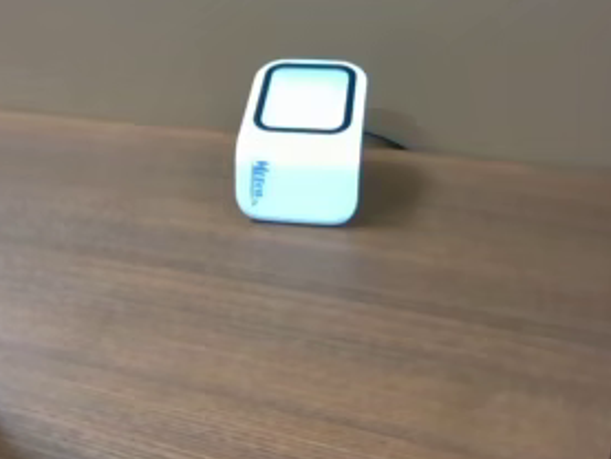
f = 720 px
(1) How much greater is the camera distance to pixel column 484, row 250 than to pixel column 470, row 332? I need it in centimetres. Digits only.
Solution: 7.7
